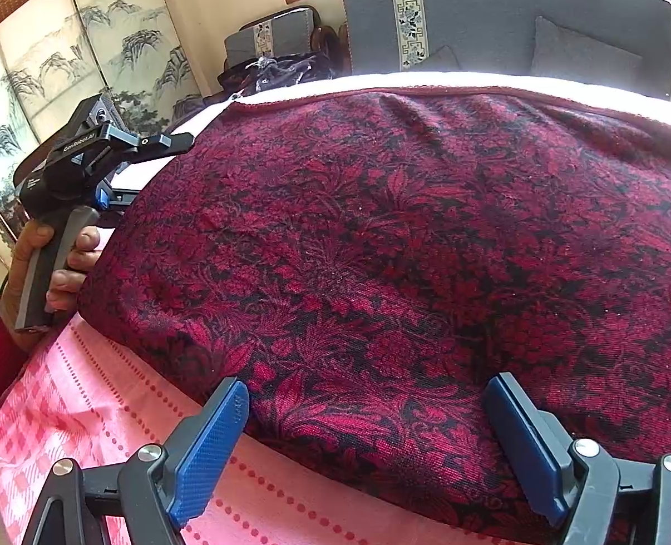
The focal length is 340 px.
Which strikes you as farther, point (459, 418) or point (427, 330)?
point (427, 330)

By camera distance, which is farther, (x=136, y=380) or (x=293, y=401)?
(x=136, y=380)

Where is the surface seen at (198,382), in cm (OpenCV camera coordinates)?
(-6.2, 4.8, 13.8)

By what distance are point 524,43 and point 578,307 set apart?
1.159 m

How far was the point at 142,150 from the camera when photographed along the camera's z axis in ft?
0.761

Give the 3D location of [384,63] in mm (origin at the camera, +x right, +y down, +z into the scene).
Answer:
(169, -811, 1143)

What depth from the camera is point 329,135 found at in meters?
0.201

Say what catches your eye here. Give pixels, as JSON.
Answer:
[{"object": "painted folding screen", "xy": [36, 76]}]

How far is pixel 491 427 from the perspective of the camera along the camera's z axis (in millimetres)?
94

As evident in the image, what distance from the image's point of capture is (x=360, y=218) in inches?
6.19

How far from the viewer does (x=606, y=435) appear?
7.3cm

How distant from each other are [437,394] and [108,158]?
290 mm

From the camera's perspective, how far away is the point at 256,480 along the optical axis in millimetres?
111

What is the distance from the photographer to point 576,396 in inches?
3.43

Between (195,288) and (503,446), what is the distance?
0.156 meters

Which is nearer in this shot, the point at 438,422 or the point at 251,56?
the point at 438,422

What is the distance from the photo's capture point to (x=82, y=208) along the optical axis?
0.802 ft

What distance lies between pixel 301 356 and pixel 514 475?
0.088 metres
